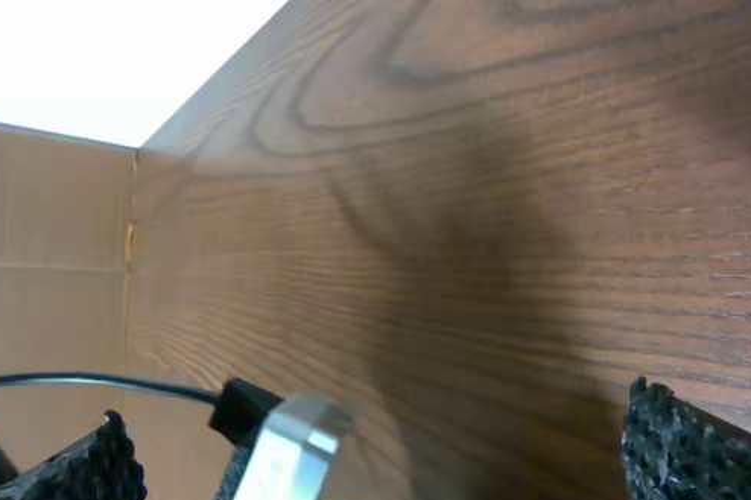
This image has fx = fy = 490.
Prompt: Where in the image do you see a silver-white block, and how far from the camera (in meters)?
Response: 280,471, 0.156 meters

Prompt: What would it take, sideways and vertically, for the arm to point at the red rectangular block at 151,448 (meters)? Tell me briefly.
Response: There isn't a red rectangular block in this view.

